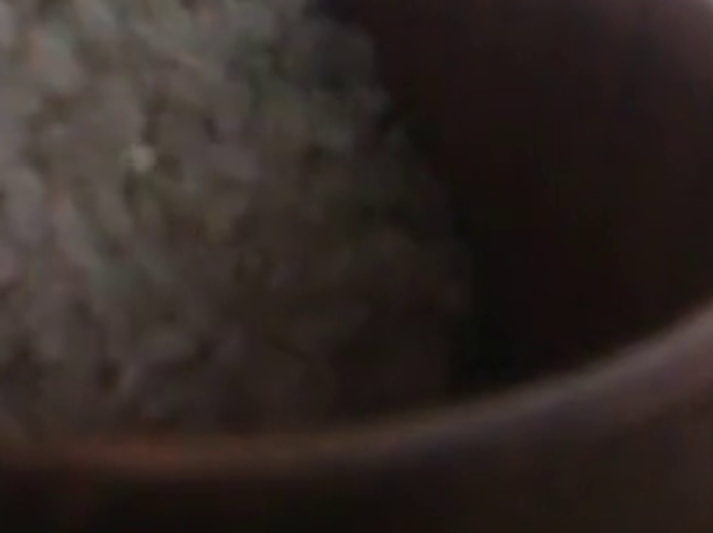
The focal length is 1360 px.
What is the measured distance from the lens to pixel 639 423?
6.4 centimetres

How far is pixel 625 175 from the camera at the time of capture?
10.7 cm

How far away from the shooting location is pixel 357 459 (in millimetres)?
58

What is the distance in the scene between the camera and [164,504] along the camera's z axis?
56 mm

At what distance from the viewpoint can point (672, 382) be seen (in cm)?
6.5

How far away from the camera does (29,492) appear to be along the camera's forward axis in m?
0.06

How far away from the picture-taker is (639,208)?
106 millimetres

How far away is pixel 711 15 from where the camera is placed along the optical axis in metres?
0.10

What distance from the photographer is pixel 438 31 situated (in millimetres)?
114
